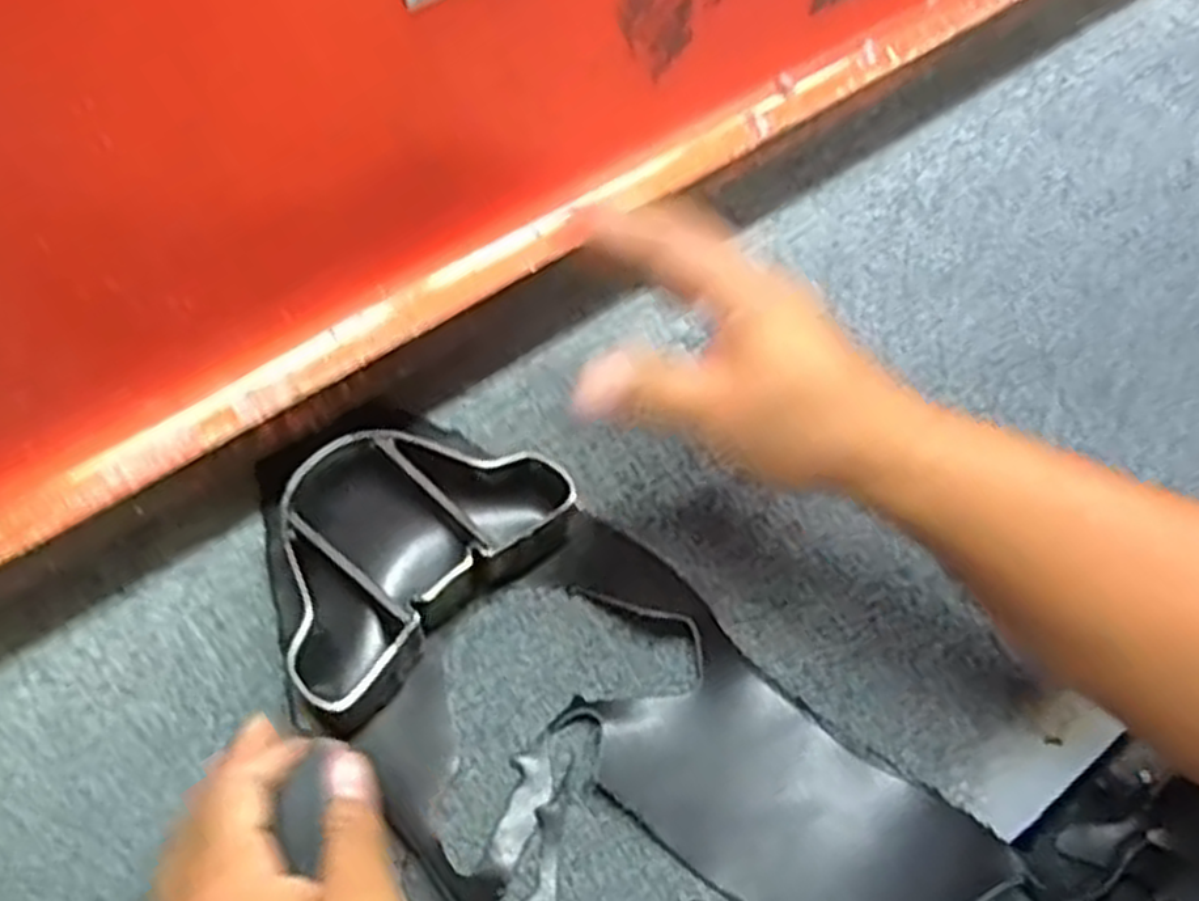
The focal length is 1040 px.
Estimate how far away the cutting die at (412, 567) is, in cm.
43.3
